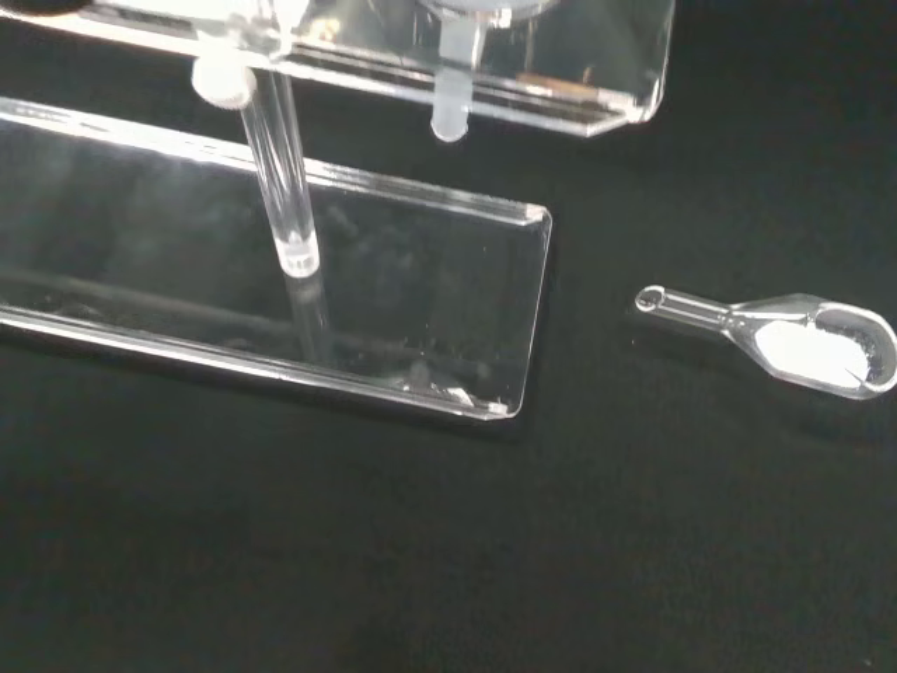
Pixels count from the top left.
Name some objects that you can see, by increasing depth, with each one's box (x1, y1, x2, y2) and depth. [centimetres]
1. clear glass test tube: [241, 72, 320, 279], 24.8 cm
2. clear glass flask: [635, 286, 897, 400], 34.9 cm
3. clear acrylic rack: [0, 0, 674, 421], 35.0 cm

